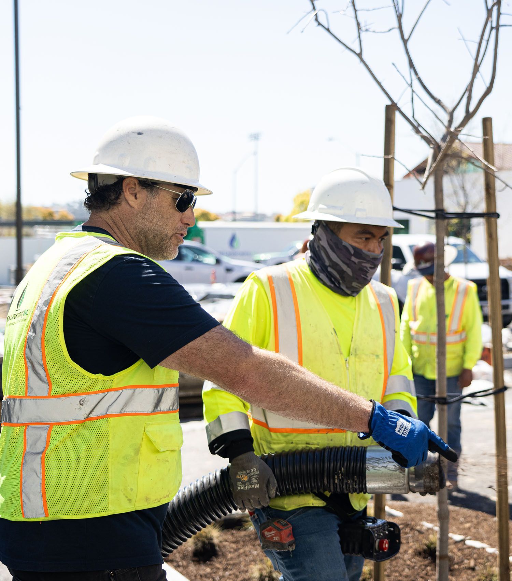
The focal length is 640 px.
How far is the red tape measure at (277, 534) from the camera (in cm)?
251.2
